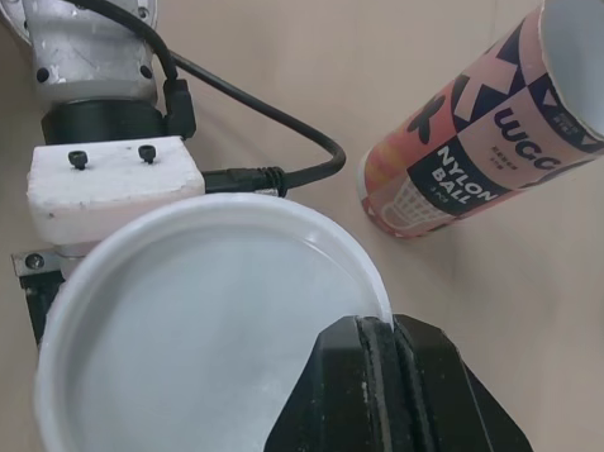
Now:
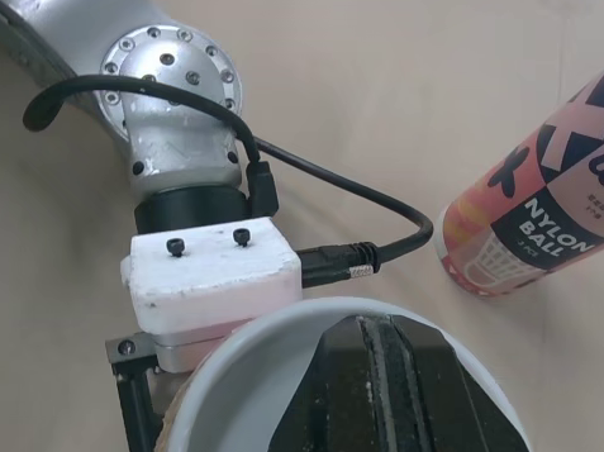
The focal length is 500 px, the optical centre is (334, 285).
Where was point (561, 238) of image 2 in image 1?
[468, 186]
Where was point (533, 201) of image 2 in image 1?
[445, 149]
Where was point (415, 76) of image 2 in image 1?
[349, 11]
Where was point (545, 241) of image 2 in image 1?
[454, 188]
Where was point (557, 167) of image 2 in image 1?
[467, 118]
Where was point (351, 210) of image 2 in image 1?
[275, 146]
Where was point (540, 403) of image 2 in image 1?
hidden
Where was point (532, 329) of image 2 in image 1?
[442, 271]
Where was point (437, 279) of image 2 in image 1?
[356, 219]
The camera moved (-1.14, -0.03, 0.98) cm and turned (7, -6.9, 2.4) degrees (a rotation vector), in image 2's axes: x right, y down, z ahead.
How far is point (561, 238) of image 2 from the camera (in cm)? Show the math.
In image 1: (468, 186)
Lens distortion: small
Corrected for the turn = (468, 186) rotated by (-7, 6.9, -2.4) degrees = (529, 239)
Parallax in x = 529 - 561 = -32 px
Pixels from centre = 529 - 334 = 195 px
Depth = (focal length * move right - pixels from centre * move ahead) / parallax = (500 * (-1.14) - 195 * 0.98) / (-32) = (-570 - 191.1) / (-32) = -761.1 / (-32) = 23.8 cm
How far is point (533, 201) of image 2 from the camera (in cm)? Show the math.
In image 1: (445, 149)
Lens distortion: small
Corrected for the turn = (445, 149) rotated by (-7, 6.9, -2.4) degrees = (502, 204)
Parallax in x = 502 - 533 = -31 px
Pixels from centre = 502 - 334 = 168 px
Depth = (focal length * move right - pixels from centre * move ahead) / parallax = (500 * (-1.14) - 168 * 0.98) / (-31) = (-570 - 164.64) / (-31) = -734.64 / (-31) = 23.7 cm
